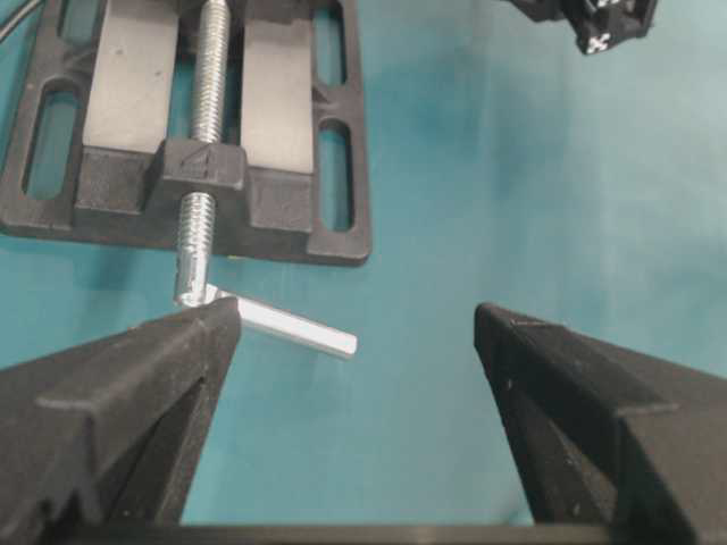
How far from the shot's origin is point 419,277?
1.154ft

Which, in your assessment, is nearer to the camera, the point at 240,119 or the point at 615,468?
the point at 615,468

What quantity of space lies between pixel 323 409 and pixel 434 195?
0.430 ft

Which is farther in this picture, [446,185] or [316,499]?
[446,185]

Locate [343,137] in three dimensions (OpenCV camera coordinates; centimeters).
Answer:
(-0.4, -6.8, 37.8)

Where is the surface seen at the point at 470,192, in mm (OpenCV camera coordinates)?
(64, -40, 384)

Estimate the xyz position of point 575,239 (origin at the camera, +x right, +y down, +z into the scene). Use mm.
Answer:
(120, -16, 387)

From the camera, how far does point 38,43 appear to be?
34.4 centimetres

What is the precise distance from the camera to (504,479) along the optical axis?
0.316m

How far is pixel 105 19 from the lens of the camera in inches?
13.35

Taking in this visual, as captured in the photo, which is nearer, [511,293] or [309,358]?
[309,358]

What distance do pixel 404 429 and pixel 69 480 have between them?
23.6 cm

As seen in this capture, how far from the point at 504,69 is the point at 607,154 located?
3.11 inches

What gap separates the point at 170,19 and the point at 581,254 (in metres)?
0.241

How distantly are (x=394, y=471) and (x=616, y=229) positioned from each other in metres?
0.191

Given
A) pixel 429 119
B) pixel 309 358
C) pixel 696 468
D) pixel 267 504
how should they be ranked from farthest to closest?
1. pixel 429 119
2. pixel 309 358
3. pixel 267 504
4. pixel 696 468

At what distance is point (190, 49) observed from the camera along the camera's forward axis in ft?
1.183

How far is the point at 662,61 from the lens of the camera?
1.562ft

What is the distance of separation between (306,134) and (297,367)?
0.108 m

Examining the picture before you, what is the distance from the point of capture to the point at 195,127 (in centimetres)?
30.4

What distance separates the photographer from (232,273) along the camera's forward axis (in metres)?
0.328

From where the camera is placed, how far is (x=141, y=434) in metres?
0.112

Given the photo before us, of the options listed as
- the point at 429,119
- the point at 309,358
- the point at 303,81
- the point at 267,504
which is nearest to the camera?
the point at 267,504
